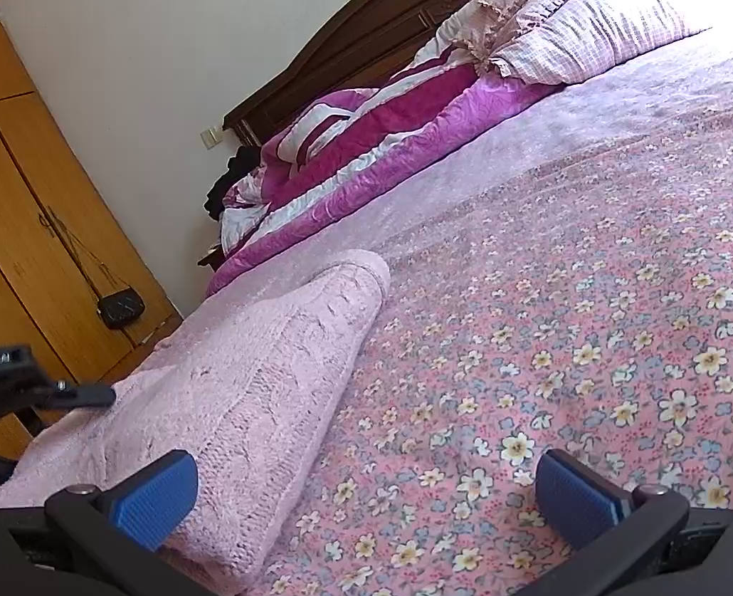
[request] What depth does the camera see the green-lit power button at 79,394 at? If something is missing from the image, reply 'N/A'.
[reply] N/A
[request] Where in the image do you see the pink knitted garment, and how far from the camera (in mm)? If something is missing from the image, reply 'N/A'.
[reply] 253,406, 196 millimetres
[request] If I'm looking through this camera, how far away is point 166,110?
[reply] 2329 millimetres
[request] I'm wondering how far point 393,280 is from point 127,152.
[reply] 2533 millimetres
